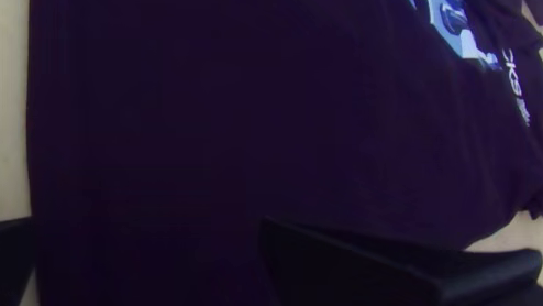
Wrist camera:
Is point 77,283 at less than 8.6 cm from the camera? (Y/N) N
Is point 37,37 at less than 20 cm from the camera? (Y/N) Y
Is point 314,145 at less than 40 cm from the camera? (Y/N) Y
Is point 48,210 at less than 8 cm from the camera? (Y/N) N
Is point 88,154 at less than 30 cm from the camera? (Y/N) Y
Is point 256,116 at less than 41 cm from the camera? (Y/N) Y
